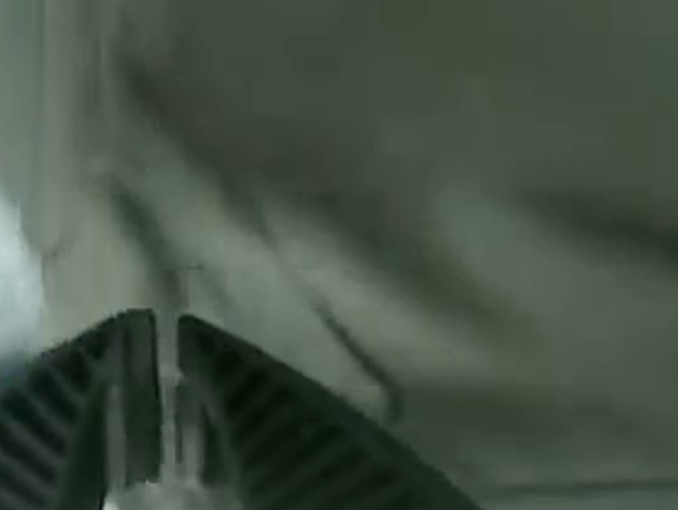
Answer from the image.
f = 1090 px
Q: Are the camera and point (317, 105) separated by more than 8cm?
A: Yes
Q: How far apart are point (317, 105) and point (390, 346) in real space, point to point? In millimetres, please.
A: Approx. 36mm
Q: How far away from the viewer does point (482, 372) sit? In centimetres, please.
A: Approx. 16.3cm
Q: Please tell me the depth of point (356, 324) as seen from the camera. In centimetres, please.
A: Approx. 16.1cm
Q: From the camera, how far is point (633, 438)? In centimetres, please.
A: Approx. 17.2cm
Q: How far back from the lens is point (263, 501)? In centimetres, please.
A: Approx. 10.0cm
